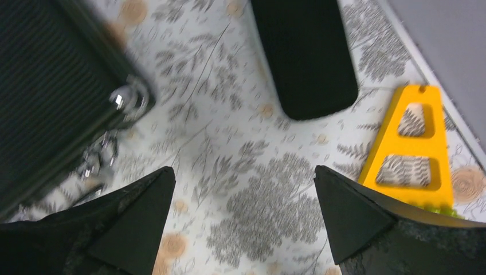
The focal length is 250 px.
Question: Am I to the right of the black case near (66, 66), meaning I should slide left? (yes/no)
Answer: yes

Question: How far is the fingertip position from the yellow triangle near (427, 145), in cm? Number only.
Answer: 20.5

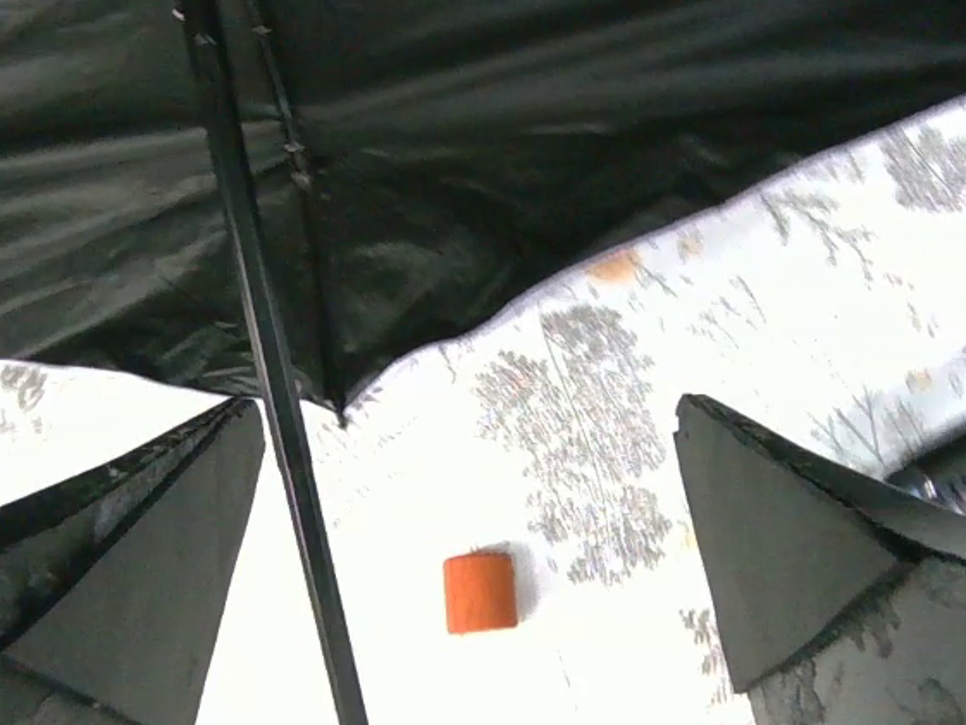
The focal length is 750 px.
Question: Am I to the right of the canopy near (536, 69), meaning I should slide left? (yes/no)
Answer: no

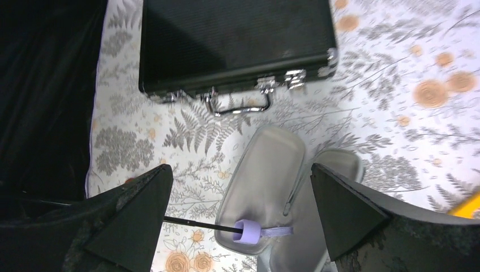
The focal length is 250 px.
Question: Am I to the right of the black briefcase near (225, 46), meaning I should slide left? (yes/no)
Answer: yes

